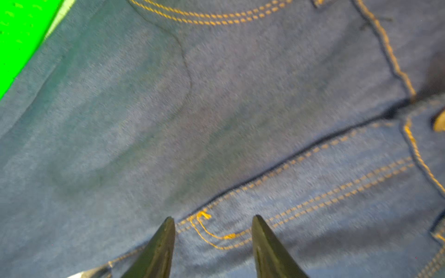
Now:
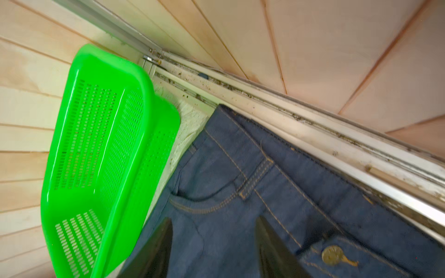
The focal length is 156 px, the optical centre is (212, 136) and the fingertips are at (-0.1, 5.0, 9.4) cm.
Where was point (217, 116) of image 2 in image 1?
out of view
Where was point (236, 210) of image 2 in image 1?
[289, 29]
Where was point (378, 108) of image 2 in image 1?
out of view
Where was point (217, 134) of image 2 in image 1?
out of view
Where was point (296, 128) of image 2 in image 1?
out of view
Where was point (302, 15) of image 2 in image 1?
out of view
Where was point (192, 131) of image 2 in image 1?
out of view
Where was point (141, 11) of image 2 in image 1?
out of view
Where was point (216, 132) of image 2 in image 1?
out of view
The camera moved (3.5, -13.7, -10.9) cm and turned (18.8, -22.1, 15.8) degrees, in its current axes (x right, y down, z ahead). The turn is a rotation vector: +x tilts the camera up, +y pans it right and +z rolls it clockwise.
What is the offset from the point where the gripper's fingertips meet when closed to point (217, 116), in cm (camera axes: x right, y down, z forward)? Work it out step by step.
Same point in image 1: out of view, so can't triangulate
Depth ≈ 22.8 cm
Right of the camera ≈ 0.7 cm
Down from the camera ≈ -2.7 cm
From the fingertips = (right, down, depth) - fingertips = (0.7, -2.7, 22.8) - (-0.1, 5.0, 9.4) = (0.8, -7.7, 13.4) cm
Between the fingers? no
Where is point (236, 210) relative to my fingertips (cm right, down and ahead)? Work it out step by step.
Same point in image 1: (289, 29)
Lens distortion: small
With the camera's turn undone = (289, 29) rotated by (-18.8, 22.1, -15.8) degrees = (327, 51)
Parallax in y = 51 - 210 = -159 px
Pixels from centre = 51 - 136 = -85 px
Depth = (focal length × move down - pixels from centre × move ahead) / parallax = (156 × (-13.7) - (-85) × (-10.9)) / (-159) = (-2137.2 - 926.5) / (-159) = -3063.7 / (-159) = 19.3 cm
Right of the camera ≈ 3.0 cm
Down from the camera ≈ 8.6 cm
From the fingertips = (right, down, depth) - fingertips = (3.0, 8.6, 19.3) - (-0.1, 5.0, 9.4) = (3.1, 3.6, 9.9) cm
Between the fingers? no
